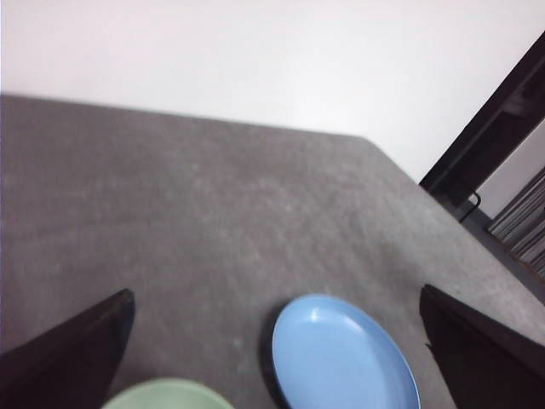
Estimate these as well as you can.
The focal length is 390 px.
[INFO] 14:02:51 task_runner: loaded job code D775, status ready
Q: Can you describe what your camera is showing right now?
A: A blue plate and a partly visible pale green dish sit on a dark grey surface, with dark gripper fingers at the lower edges and a white background behind.
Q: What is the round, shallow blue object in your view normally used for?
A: Serving or holding food
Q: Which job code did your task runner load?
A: The task runner loaded job code D775.
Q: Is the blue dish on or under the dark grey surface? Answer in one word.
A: On
Q: Can you tell me how I should move the hand, sideways, vertically and forward or back, to get to the plate at x=341, y=358?
A: 3.0 inches right; 11.0 inches down; 11.2 inches forward
